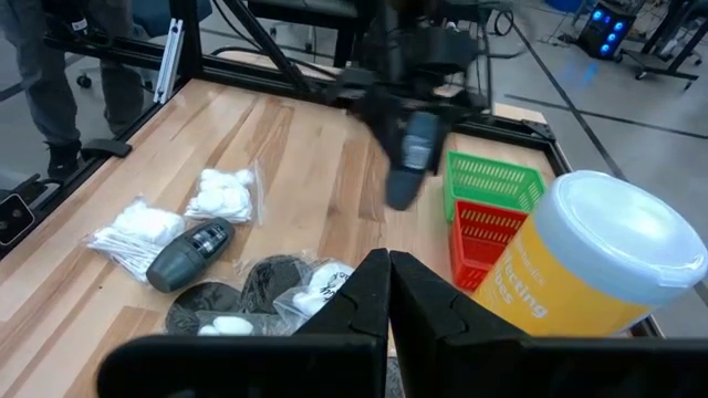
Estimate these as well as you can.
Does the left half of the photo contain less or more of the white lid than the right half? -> less
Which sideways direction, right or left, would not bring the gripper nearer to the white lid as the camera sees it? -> left
